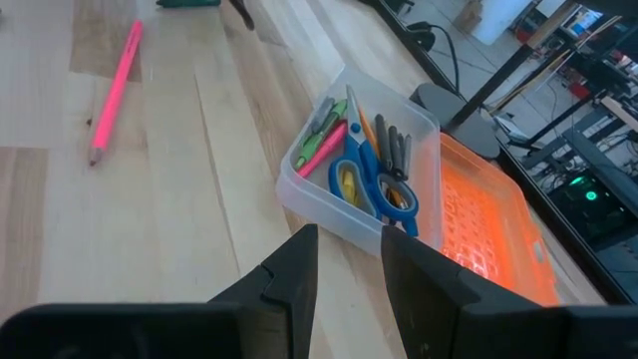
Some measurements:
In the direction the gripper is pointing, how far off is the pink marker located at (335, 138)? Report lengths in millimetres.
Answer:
202 millimetres.
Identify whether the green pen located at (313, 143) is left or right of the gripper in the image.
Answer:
Left.
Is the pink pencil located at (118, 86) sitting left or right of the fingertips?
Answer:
Left.
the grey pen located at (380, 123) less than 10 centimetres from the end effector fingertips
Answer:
No.
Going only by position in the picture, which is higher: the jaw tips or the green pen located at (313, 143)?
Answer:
The green pen located at (313, 143).
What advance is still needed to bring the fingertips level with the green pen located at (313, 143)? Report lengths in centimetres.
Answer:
17.8 centimetres.
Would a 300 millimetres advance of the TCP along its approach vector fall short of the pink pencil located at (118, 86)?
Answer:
No.
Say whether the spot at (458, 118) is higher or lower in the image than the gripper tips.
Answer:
Higher.
